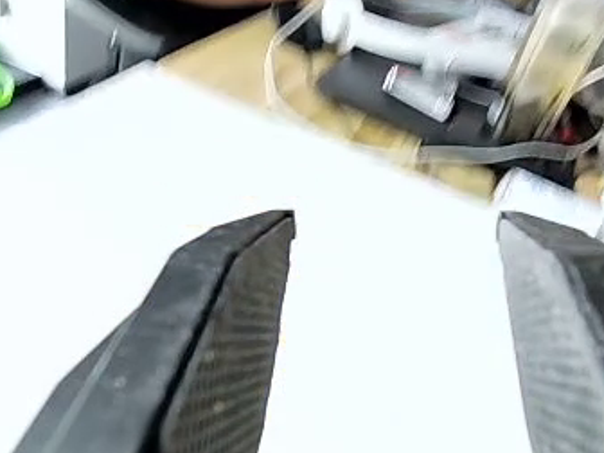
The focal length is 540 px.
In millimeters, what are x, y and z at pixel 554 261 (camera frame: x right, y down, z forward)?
(33, 5, 67)

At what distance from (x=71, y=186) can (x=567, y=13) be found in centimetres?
41.6

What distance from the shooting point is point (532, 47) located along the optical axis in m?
0.476

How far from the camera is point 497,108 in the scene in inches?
20.73

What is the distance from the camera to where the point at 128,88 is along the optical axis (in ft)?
1.540

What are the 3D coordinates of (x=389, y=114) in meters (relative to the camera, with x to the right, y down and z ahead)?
(0.085, -0.111, 0.525)

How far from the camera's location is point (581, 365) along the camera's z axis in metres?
0.058

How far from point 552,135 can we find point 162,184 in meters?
0.396

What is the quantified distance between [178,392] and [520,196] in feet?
1.410

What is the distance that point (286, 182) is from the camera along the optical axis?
416mm

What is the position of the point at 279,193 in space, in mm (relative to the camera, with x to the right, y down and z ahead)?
(-15, -25, 405)

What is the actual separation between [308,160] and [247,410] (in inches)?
14.82

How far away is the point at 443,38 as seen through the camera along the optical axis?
0.566 m

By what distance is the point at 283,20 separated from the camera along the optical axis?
0.643m

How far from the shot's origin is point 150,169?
39.4cm

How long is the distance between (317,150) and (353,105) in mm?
100

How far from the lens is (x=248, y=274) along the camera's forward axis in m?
0.077

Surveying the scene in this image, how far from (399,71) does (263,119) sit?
17.8 centimetres
